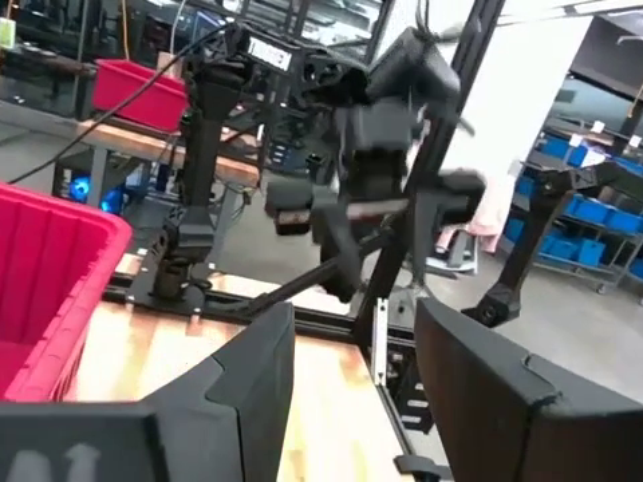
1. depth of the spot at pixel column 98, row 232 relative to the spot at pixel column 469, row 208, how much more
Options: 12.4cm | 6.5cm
12.4cm
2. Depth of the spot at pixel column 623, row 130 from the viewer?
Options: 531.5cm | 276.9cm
531.5cm
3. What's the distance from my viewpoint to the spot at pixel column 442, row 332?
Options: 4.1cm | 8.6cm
8.6cm
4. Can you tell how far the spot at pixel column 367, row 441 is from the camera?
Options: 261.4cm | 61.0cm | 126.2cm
61.0cm
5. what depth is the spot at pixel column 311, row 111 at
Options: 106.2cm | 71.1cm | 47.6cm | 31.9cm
47.6cm
